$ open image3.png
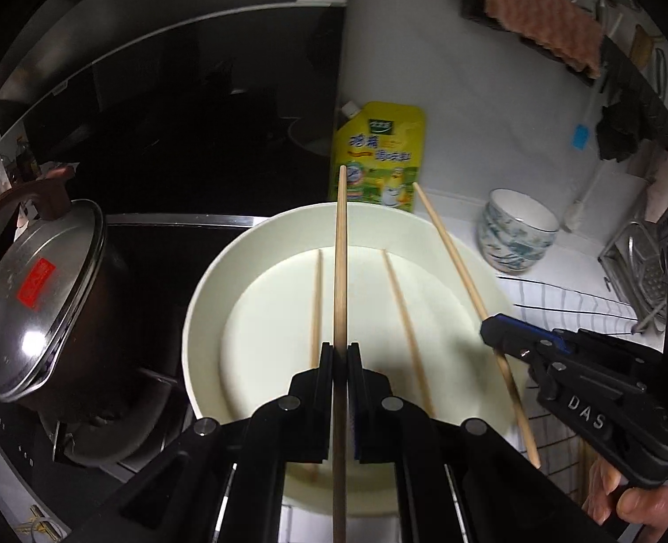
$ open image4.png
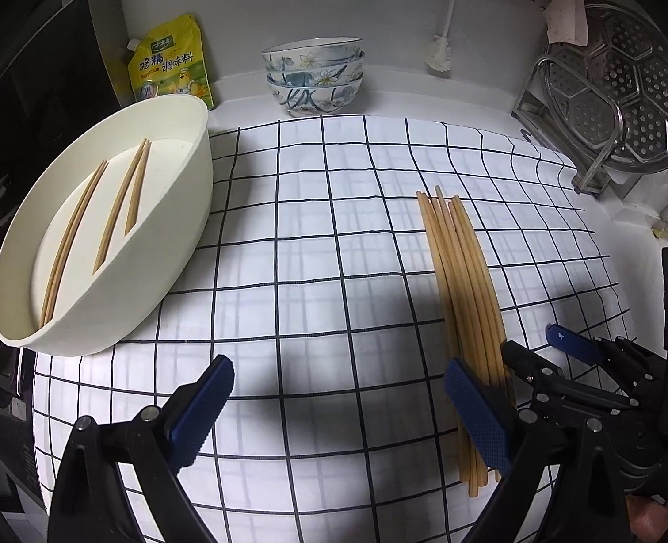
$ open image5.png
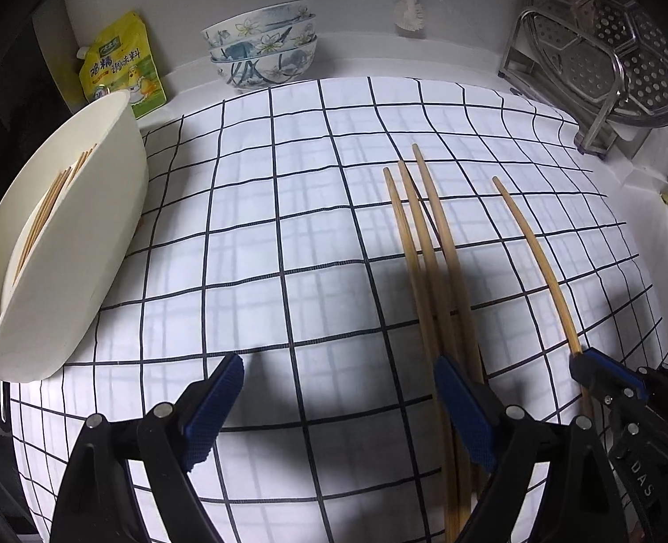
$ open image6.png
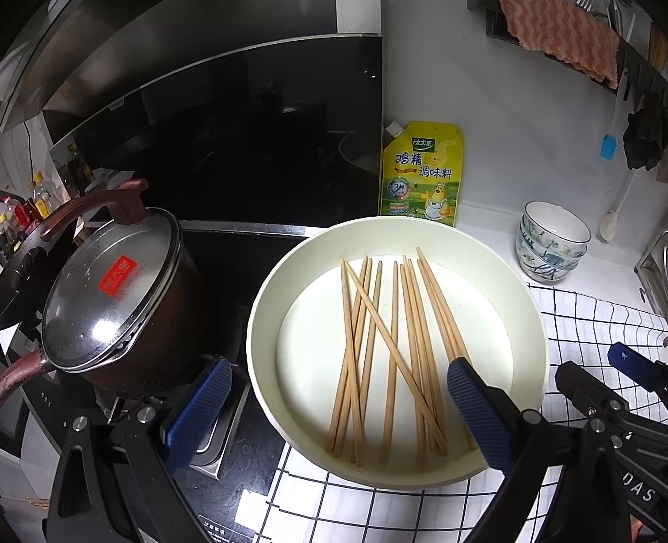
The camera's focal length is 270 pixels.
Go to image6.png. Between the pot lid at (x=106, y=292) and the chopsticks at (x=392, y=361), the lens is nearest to the pot lid.
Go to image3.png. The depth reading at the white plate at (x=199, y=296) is 7.9 inches.
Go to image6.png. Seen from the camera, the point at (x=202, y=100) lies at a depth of 11.8 inches.
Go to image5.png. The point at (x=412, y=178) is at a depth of 7.0 inches.
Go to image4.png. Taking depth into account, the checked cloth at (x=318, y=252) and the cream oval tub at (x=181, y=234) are 4.0 inches apart.
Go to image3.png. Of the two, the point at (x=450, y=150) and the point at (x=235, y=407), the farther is the point at (x=450, y=150).
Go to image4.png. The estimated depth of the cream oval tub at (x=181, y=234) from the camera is 6.3 inches.
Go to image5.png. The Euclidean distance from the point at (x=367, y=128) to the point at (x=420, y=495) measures 10.0 inches.
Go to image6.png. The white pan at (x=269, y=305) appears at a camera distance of 10.6 inches.
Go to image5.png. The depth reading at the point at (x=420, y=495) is 3.6 inches.
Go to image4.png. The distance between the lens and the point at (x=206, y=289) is 7.4 inches.
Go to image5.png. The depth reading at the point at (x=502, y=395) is 4.4 inches.
